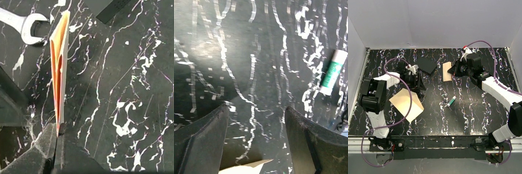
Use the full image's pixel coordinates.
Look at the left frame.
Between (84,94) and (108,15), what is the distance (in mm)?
101

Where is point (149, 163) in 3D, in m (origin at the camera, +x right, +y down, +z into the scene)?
(0.067, 0.083, 0.310)

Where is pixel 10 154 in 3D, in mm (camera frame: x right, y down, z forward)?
(-112, 98, 406)

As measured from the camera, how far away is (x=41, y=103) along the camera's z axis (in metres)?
0.394

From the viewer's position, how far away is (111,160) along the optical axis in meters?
0.332

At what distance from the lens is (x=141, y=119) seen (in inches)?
12.67

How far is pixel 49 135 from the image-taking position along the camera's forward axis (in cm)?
12.1

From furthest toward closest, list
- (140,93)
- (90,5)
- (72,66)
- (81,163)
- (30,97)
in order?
1. (30,97)
2. (72,66)
3. (90,5)
4. (140,93)
5. (81,163)

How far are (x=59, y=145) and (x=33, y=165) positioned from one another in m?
0.024

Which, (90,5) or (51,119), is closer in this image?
(90,5)

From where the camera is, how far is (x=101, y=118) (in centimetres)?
34.6

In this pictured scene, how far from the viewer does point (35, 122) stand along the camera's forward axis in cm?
39.3

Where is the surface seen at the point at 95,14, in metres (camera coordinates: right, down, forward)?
(0.009, -0.086, 0.344)

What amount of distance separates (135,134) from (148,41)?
0.106 meters

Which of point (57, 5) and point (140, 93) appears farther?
point (57, 5)

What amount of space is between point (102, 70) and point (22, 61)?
13.5 cm

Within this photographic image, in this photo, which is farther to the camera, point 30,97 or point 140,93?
point 30,97

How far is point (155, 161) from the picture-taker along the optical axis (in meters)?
0.307

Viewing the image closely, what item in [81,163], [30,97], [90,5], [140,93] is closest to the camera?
[81,163]

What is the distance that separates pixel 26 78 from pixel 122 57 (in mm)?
149

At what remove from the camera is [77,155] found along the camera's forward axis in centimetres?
9.6

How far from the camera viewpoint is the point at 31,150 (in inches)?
4.00

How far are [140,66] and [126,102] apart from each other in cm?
4.5
